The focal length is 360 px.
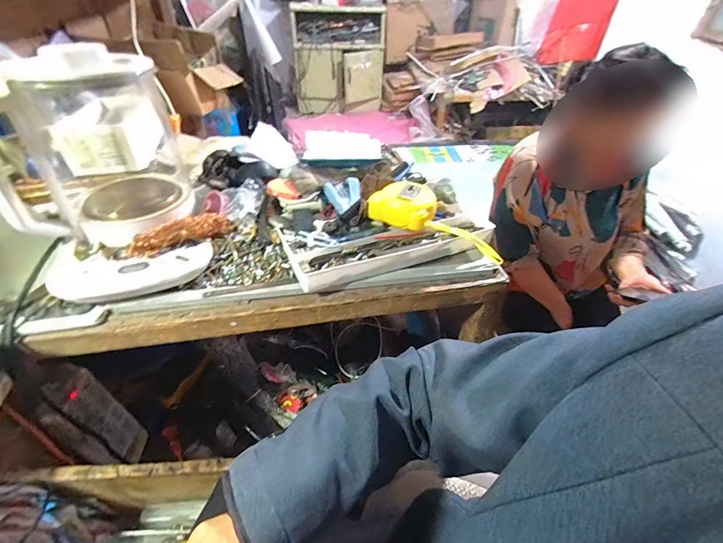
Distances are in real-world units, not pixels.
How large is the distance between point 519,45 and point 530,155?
5.676 feet

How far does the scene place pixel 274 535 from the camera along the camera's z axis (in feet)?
0.877

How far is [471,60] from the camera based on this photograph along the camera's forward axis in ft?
6.772

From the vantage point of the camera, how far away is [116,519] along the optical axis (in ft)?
1.337

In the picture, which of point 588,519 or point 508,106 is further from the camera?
point 508,106

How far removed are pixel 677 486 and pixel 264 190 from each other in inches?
19.11

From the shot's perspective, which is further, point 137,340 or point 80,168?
point 80,168

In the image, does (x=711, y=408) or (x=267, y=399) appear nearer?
(x=711, y=408)

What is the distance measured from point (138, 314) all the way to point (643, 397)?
448mm

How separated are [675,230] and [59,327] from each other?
6.086ft

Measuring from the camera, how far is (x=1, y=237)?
0.386 meters

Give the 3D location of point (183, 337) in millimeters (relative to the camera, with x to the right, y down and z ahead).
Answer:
(-204, 76, 409)

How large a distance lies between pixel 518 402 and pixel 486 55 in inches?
89.79

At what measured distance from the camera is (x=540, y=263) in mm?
1061

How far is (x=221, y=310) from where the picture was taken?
0.408 m

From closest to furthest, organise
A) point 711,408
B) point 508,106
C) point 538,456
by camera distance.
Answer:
point 711,408
point 538,456
point 508,106

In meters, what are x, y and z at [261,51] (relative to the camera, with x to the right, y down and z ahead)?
(-0.560, -1.232, 2.000)

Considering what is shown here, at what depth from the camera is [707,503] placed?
0.157m

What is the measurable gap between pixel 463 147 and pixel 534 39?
0.915 m

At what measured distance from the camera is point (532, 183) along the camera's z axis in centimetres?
97.0

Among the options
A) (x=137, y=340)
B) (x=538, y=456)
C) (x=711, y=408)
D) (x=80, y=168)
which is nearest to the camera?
(x=711, y=408)

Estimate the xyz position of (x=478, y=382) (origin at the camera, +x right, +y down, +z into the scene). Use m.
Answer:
(0.097, 0.091, 0.294)

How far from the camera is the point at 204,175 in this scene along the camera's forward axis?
531 mm
